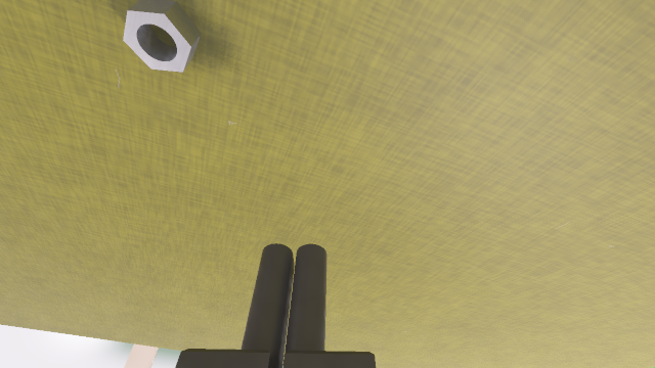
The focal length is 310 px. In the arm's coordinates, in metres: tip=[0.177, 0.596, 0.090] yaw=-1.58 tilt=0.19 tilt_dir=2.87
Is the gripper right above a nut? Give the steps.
Nut: at (151, 44)
Where the gripper would land: (313, 131)
Error right in the picture ~ -0.054 m
Error up in the picture ~ 0.041 m
Picture right, in the arm's axes = (cos(yaw), sin(yaw)) = (cos(-1.58), sin(-1.58)) = (-0.009, -1.000)
Picture up, in the arm's axes = (-sin(yaw), cos(yaw)) = (1.000, -0.009)
Move = error right * picture right + error up * picture up = -0.054 * (-0.009, -1.000) + 0.041 * (1.000, -0.009) = (0.041, 0.054) m
New position = tip + move = (0.177, 0.596) + (0.041, 0.054) = (0.218, 0.650) m
Length of the move = sqrt(0.041**2 + 0.054**2) = 0.068 m
Lined up (within 0.02 m)? 0.068 >= 0.02, so no
